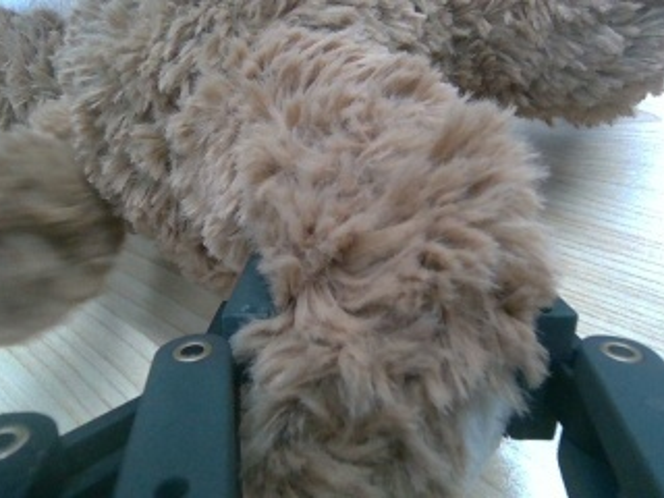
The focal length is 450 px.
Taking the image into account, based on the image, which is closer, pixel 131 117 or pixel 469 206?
pixel 469 206

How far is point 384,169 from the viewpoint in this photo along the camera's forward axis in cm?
7.4

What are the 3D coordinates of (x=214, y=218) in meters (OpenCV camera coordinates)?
(-0.023, -0.006, 0.089)

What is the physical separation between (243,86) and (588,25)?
0.356 ft

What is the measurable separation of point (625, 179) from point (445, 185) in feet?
0.458

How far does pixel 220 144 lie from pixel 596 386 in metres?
0.075

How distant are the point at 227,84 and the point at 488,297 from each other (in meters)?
0.064

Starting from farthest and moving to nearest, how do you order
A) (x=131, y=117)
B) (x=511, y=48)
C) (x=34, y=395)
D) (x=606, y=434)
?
(x=34, y=395)
(x=511, y=48)
(x=131, y=117)
(x=606, y=434)

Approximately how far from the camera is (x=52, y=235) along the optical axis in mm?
123

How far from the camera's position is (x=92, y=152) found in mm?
119

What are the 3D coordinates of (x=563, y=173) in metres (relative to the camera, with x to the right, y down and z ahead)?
(0.095, -0.031, 0.182)

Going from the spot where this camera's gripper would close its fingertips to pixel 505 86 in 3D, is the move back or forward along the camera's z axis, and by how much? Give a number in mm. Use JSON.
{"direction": "forward", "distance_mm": 27}

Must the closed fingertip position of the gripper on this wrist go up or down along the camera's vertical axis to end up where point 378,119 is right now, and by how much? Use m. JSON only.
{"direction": "up", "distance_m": 0.029}

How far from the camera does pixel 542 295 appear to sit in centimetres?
6.9

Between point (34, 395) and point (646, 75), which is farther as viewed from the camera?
point (34, 395)

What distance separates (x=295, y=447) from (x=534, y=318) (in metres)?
0.041

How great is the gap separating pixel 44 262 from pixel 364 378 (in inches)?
4.00

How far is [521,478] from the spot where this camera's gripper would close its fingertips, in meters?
0.064

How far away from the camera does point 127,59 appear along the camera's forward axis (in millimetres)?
103

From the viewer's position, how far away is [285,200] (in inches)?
2.96

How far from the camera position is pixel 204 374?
0.065 m

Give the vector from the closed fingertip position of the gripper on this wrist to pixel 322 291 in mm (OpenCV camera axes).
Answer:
(-12, 0, -42)

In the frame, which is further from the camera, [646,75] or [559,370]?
[646,75]

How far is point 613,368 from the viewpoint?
6.5cm

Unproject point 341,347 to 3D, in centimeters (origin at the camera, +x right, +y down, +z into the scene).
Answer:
(0.1, 1.4, 6.6)

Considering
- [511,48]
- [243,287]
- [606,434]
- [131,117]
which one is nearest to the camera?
[606,434]

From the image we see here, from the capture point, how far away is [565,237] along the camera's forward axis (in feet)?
0.526
